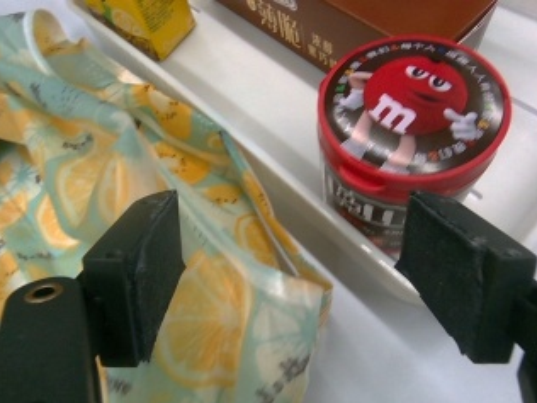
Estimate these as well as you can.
A grasp on the cartoon lid requires a jaw opening of about 6.0 centimeters.
From the camera's viewpoint, the closer of the cartoon lid and the cloth is the cartoon lid.
The brown box located at (323, 28) lies at roughly 20.0 centimeters from the camera.
Along the camera's viewing axis, the white tray is 24.8 centimeters out.
